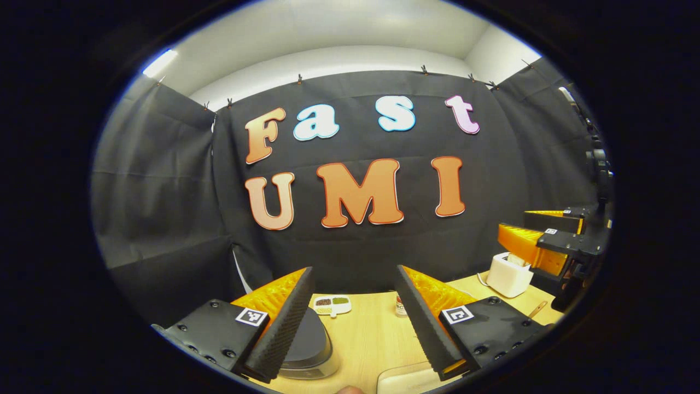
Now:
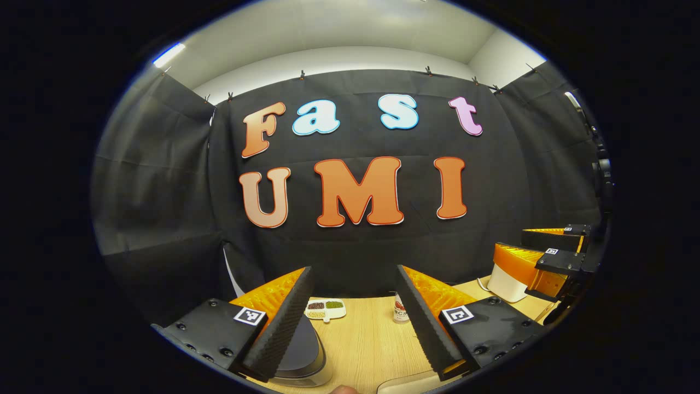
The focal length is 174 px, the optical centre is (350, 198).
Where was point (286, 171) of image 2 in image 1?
[290, 175]
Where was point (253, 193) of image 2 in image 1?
[259, 198]
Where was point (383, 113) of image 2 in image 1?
[380, 115]
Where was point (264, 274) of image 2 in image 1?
[273, 274]
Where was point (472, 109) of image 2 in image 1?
[469, 107]
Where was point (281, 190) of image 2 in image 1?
[286, 194]
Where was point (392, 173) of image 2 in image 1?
[392, 175]
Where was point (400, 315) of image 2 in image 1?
[401, 309]
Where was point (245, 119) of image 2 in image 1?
[246, 125]
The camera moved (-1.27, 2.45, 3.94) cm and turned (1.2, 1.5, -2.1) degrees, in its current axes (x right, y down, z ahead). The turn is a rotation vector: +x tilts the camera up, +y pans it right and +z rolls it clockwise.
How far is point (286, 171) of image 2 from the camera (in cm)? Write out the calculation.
Match in image 1: (290, 175)
Lens distortion: small
Without the rotation = (290, 175) rotated by (-1.2, -1.5, 2.1) degrees = (286, 176)
Parallax in y = 176 − 171 = 5 px, too small to triangulate
Depth by eye ≈ 78.0 cm
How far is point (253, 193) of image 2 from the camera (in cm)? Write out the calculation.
Match in image 1: (259, 198)
Lens distortion: too large to triangulate
Depth by eye ≈ 81.7 cm
